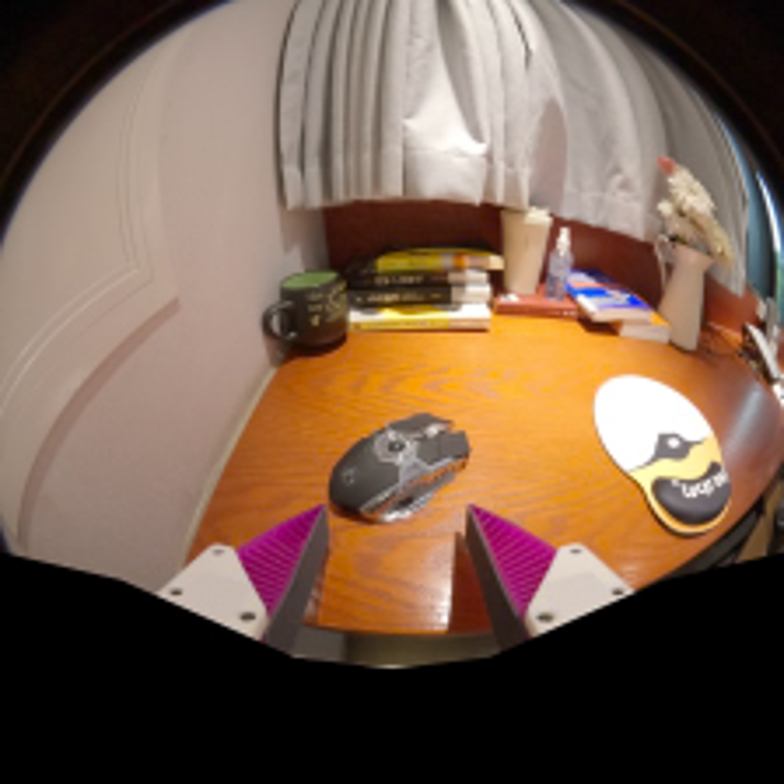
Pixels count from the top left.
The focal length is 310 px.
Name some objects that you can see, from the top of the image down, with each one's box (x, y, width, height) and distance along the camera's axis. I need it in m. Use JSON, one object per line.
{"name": "white cup", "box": [500, 206, 53, 88], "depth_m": 0.426}
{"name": "clear spray bottle", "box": [546, 228, 28, 73], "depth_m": 0.431}
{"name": "book", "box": [371, 248, 133, 25], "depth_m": 0.461}
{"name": "book", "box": [343, 262, 147, 28], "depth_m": 0.470}
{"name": "dark green mug", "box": [262, 270, 84, 80], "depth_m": 0.370}
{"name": "book", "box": [567, 270, 87, 52], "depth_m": 0.435}
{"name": "book", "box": [346, 284, 148, 24], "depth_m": 0.449}
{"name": "book", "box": [494, 284, 87, 34], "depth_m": 0.477}
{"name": "book", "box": [350, 304, 144, 28], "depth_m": 0.439}
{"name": "black computer mouse", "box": [329, 413, 140, 109], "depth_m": 0.217}

